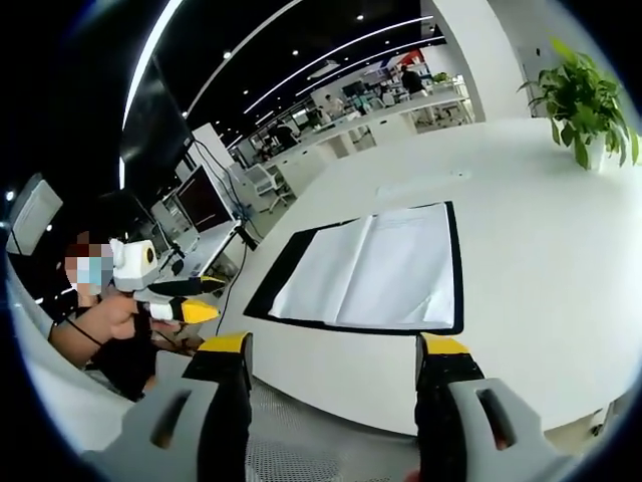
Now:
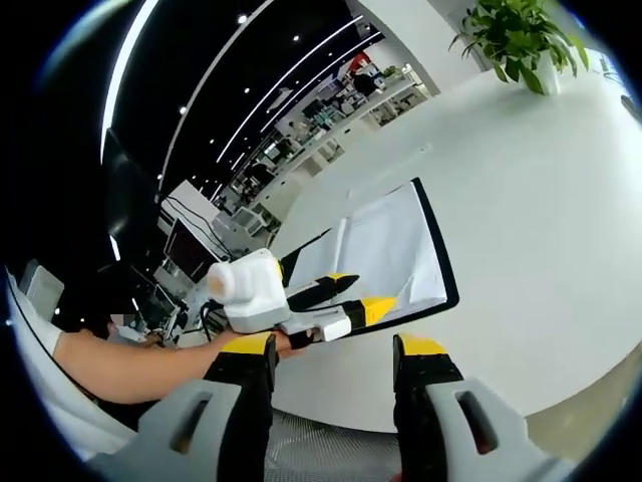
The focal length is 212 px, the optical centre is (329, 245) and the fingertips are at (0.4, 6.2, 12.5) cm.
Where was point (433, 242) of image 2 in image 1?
[453, 269]
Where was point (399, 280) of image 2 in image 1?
[417, 295]
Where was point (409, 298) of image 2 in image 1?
[423, 315]
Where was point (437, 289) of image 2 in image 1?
[448, 315]
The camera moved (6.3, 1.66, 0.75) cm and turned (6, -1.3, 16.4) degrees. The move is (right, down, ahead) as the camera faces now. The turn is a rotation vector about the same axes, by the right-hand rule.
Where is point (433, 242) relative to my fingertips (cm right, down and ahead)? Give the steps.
In image 1: (453, 269)
Lens distortion: too large to triangulate
Depth by eye: about 28.2 cm
Right of the camera: about 15.1 cm
Down from the camera: about -0.4 cm
From the fingertips = (right, down, depth) - fingertips = (15.1, -0.4, 28.2) - (0.4, 6.2, 12.5) = (14.7, -6.6, 15.7) cm
Between the fingers? no
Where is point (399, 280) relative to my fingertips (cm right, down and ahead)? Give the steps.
In image 1: (417, 295)
Lens distortion: too large to triangulate
Depth by eye: about 27.7 cm
Right of the camera: about 9.6 cm
Down from the camera: about 4.8 cm
From the fingertips = (right, down, depth) - fingertips = (9.6, 4.8, 27.7) - (0.4, 6.2, 12.5) = (9.2, -1.4, 15.2) cm
Between the fingers? no
